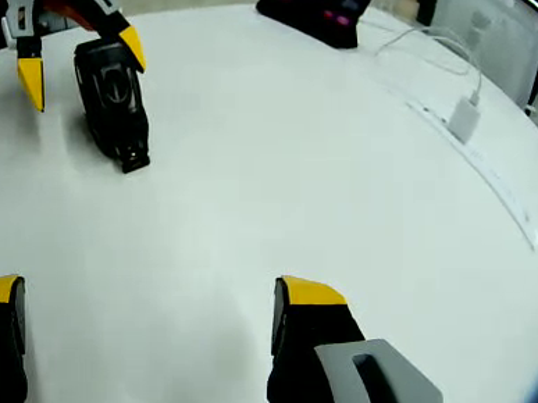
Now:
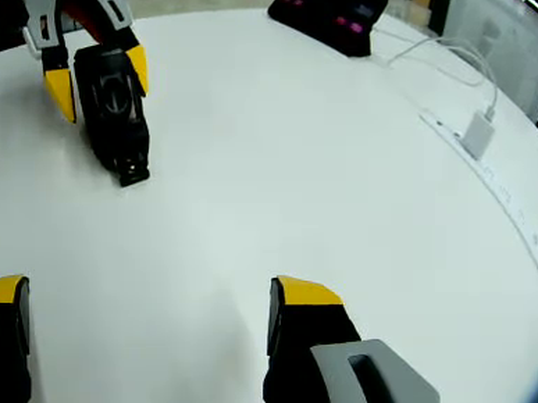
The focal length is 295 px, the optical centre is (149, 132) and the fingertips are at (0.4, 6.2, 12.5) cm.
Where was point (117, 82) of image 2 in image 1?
[117, 73]
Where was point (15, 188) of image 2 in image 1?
[19, 181]
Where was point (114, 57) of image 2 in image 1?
[113, 50]
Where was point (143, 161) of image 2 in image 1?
[143, 149]
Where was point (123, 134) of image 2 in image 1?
[123, 122]
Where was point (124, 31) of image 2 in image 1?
[113, 16]
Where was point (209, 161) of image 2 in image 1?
[204, 150]
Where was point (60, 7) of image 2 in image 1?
[43, 0]
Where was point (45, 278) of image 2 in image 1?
[43, 275]
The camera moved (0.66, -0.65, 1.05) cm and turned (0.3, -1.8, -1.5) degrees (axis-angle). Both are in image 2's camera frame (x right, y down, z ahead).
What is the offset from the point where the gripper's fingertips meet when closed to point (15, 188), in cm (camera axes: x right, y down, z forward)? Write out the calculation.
In image 1: (19, 181)
Lens distortion: large, but it mostly cancels out here
Corrected for the turn = (19, 181) rotated by (-0.3, 1.8, 1.5) degrees = (29, 179)
Disparity in x = 29 - 15 = 14 px
Pixels from centre = 29 - 149 = -120 px
Depth = (focal length × move right - pixels from centre × move ahead) / disparity = (295 × 0.66 - (-120) × 1.05) / 14 = (194.7 - (-126)) / 14 = 320.7 / 14 = 22.9 cm
Right of the camera ≈ -11.3 cm
Down from the camera ≈ 4.7 cm
Offset = (right, down, depth) - fingertips = (-11.3, 4.7, 22.9) - (0.4, 6.2, 12.5) = (-11.7, -1.5, 10.4) cm
Would the fingertips close on that exact spot? no
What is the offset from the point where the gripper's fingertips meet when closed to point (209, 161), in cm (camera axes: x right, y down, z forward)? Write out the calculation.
In image 1: (204, 150)
Lens distortion: small
Corrected for the turn = (204, 150) rotated by (-0.3, 1.8, 1.5) degrees = (213, 153)
Disparity in y = 153 - 161 = -8 px, too small to triangulate
Estimated depth ≈ 24.6 cm
Right of the camera = (x - centre x) × depth / focal length = (209 - 149) × 24.6 / 295 = 5.0 cm
Down from the camera = (y - centre y) × depth / focal length = (161 - 132) × 24.6 / 295 = 2.4 cm
Offset = (right, down, depth) - fingertips = (5.0, 2.4, 24.6) - (0.4, 6.2, 12.5) = (4.6, -3.8, 12.1) cm
Would the fingertips close on that exact spot? no
